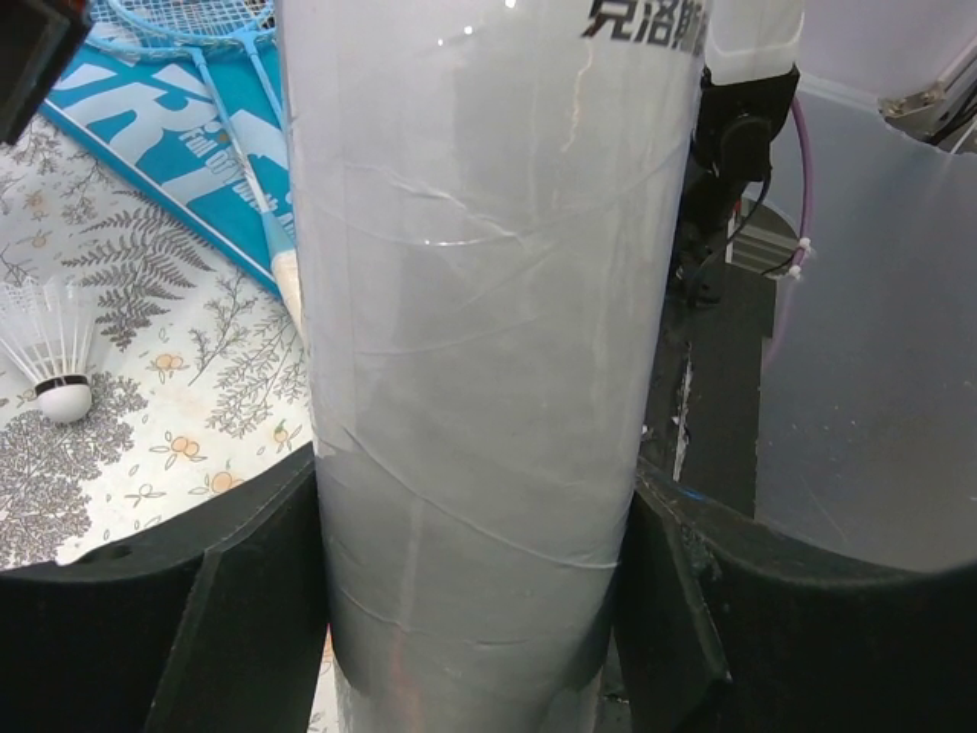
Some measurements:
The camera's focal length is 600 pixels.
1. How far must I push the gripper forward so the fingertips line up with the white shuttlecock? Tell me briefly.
18.7 centimetres along the approach axis.
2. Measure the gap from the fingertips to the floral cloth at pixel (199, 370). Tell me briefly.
approx 29.4 centimetres
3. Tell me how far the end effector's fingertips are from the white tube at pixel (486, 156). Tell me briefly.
About 9.1 centimetres straight-line.
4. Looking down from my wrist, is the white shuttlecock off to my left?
Yes.
